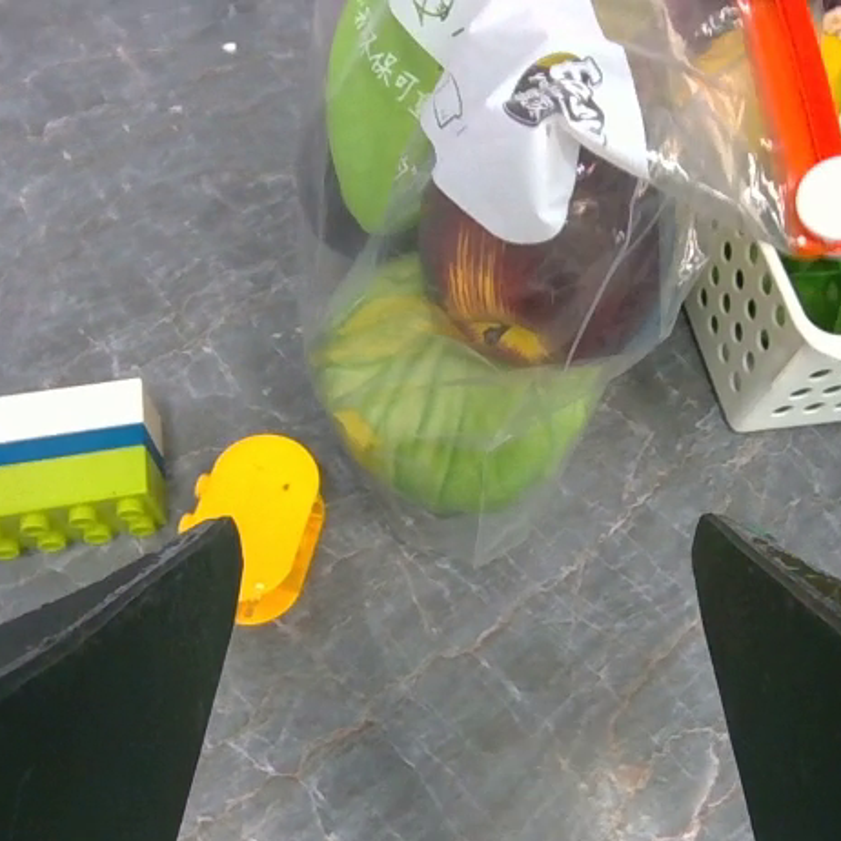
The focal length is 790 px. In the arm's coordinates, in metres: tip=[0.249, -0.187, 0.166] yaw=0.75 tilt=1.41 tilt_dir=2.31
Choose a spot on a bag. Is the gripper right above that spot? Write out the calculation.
Bag: pixel (541, 135)
Where the gripper would land: (426, 705)
Gap right in the picture ≈ 0.012 m
Gap up in the picture ≈ 0.079 m
Picture right, in the arm's axes = (cos(yaw), sin(yaw)) = (cos(0.75), sin(0.75)) = (0.732, 0.682)
Picture up, in the arm's axes = (-sin(yaw), cos(yaw)) = (-0.682, 0.732)
Move = gap right × picture right + gap up × picture up = 0.012 × (0.732, 0.682) + 0.079 × (-0.682, 0.732) = (-0.045, 0.066) m
Target = tip + move = (0.249, -0.187) + (-0.045, 0.066) = (0.204, -0.121) m
Distance to move = √((-0.045)² + 0.066²) = 0.080 m
Lined up (within 0.02 m)? 0.080 ≥ 0.02, so no
